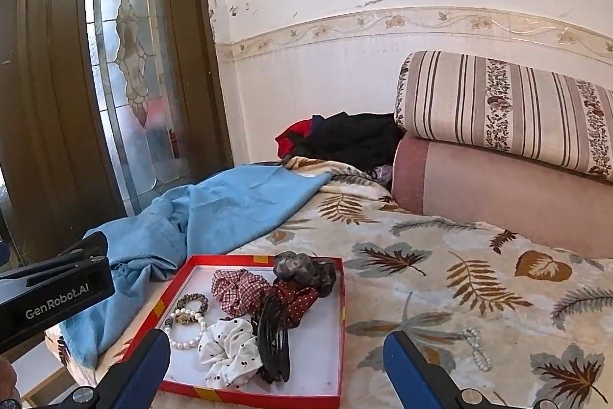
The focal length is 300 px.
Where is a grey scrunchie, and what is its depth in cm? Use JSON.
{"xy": [296, 267], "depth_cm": 41.1}
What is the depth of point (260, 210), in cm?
73.1
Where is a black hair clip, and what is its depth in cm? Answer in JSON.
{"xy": [274, 339], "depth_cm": 33.5}
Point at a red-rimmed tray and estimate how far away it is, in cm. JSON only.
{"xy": [333, 339], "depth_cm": 36.8}
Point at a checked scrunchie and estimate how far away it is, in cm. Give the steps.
Location: (238, 289)
Endpoints: (212, 294), (265, 292)
Size in pixels = √((265 − 212)² + (294 − 292)²) = 53 px
Real size ≈ 7.5 cm
Distance from the camera = focal length × real size ÷ size in pixels = 300 × 7.5 ÷ 53 = 42.5 cm
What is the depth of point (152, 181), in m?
1.172
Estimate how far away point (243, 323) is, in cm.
33.7
